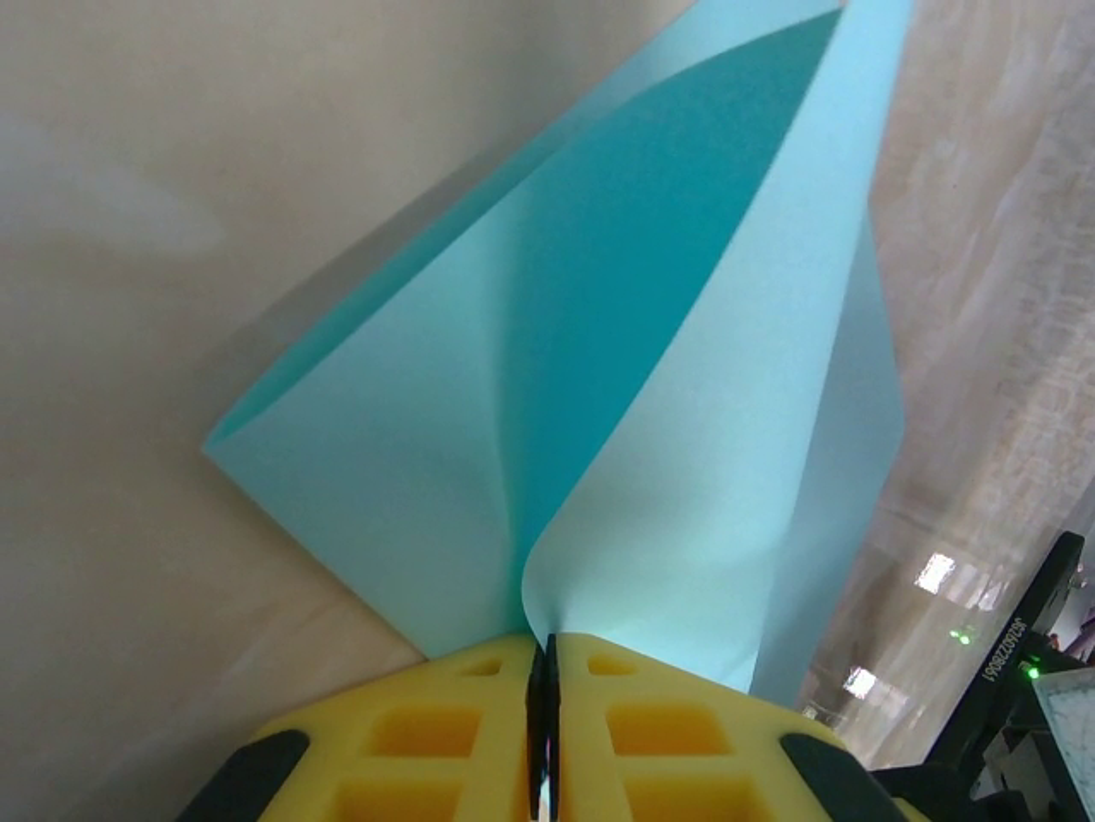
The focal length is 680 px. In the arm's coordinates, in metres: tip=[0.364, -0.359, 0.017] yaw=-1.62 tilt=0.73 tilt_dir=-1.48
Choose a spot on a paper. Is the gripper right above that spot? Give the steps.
Paper: at (556, 420)
Where the gripper would land: (535, 657)
Offset right in the image ≈ 0.001 m
Offset up in the image ≈ 0.037 m
Image right, in the arm's axes = (cos(yaw), sin(yaw)) = (cos(-1.62), sin(-1.62)) = (-0.049, -0.999)
Image up, in the arm's axes = (-sin(yaw), cos(yaw)) = (0.999, -0.049)
Move = offset right × image right + offset up × image up = 0.001 × (-0.049, -0.999) + 0.037 × (0.999, -0.049) = (0.037, -0.003) m
New position = tip + move = (0.364, -0.359) + (0.037, -0.003) = (0.401, -0.362) m
Distance to move = √(0.037² + (-0.003)²) = 0.037 m
Lined up (within 0.02 m)? 0.037 ≥ 0.02, so no
